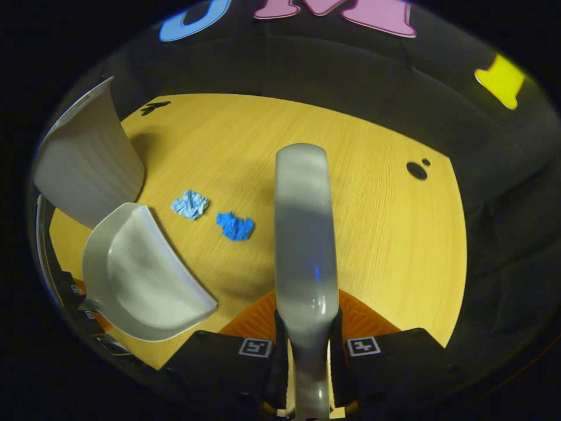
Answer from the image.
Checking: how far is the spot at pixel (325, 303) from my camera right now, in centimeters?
8 cm
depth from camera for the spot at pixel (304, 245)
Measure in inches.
4 in
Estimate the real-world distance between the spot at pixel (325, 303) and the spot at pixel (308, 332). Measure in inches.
1 in
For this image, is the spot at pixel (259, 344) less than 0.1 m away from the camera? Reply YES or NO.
YES
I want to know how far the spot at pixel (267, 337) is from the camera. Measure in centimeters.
7 cm
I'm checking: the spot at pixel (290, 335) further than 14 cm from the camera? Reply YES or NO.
NO
